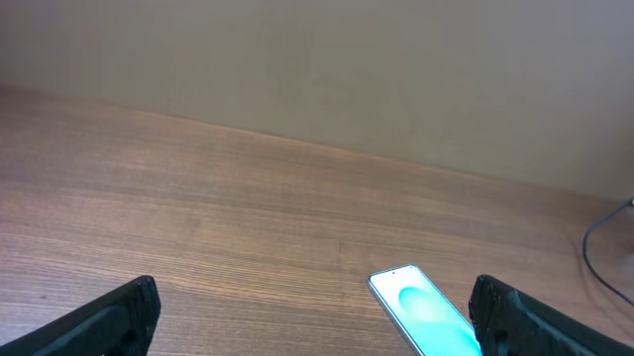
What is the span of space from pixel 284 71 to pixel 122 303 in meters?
0.528

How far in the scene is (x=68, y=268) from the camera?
0.906ft

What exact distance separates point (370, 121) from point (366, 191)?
0.547ft

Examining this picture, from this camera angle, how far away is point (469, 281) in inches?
14.77

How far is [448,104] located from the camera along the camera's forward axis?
0.595m

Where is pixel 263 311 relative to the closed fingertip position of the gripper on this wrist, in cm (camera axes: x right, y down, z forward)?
(-4.7, 8.4, 18.7)

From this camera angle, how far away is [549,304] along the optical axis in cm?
37.2

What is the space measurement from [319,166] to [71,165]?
1.128 feet

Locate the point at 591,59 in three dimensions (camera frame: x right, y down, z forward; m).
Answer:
(0.487, -0.211, 0.564)

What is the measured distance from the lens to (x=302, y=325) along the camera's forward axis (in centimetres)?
27.8

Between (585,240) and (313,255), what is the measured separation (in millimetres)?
478

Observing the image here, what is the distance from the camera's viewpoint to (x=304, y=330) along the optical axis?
0.275 meters

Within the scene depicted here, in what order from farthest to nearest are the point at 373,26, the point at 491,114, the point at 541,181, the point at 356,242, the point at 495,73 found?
the point at 541,181 → the point at 491,114 → the point at 495,73 → the point at 373,26 → the point at 356,242

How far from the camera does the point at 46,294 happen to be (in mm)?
252

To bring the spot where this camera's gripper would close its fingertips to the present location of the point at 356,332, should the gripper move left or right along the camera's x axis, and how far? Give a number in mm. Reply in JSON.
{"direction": "right", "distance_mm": 35}

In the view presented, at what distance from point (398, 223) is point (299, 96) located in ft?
0.951

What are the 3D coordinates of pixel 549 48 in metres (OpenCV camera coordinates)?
(0.402, -0.225, 0.551)

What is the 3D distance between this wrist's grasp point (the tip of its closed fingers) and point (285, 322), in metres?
0.206

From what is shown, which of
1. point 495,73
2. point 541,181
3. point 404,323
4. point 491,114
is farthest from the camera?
point 541,181

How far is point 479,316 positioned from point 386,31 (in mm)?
526

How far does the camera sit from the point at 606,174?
0.685 meters

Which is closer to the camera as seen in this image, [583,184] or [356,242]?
[356,242]

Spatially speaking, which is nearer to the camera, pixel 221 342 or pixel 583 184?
pixel 221 342

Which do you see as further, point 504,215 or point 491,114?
point 491,114

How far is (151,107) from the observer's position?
58.4 centimetres

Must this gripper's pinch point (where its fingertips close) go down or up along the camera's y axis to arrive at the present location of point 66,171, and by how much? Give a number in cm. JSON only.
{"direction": "up", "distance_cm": 4.2}

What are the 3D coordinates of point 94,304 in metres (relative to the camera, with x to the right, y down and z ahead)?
(-0.051, 0.029, 0.072)
